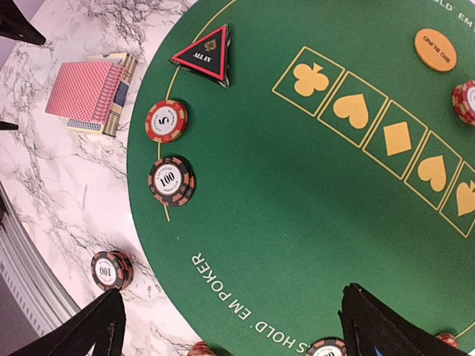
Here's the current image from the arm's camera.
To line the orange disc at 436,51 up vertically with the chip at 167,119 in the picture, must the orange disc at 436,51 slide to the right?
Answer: No
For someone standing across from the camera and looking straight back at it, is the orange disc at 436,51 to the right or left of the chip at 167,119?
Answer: Left
